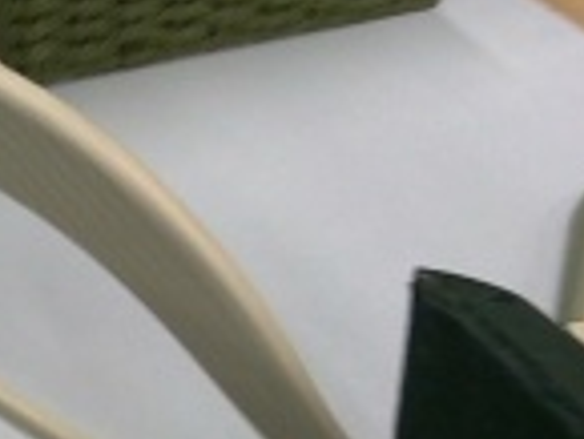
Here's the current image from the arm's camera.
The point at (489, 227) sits 371 millimetres from the camera.
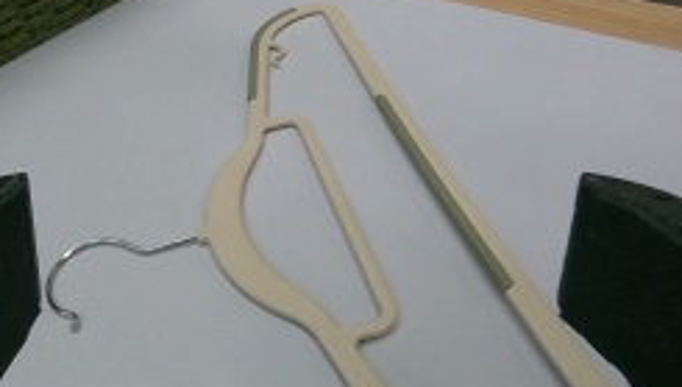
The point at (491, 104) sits 362 millimetres from the camera.
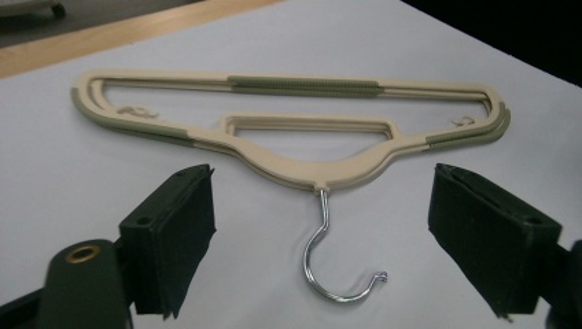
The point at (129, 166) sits 228 millimetres from the camera.
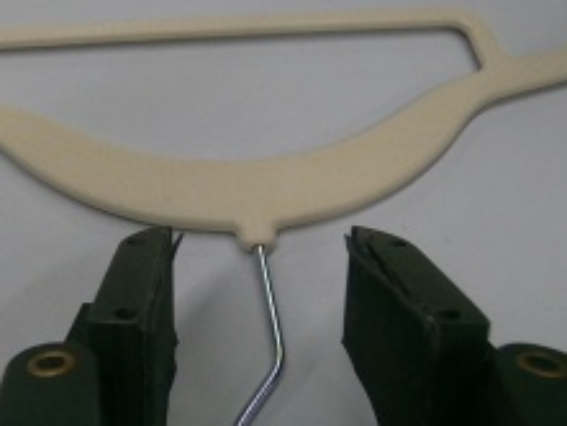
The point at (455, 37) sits 176 millimetres from the camera.
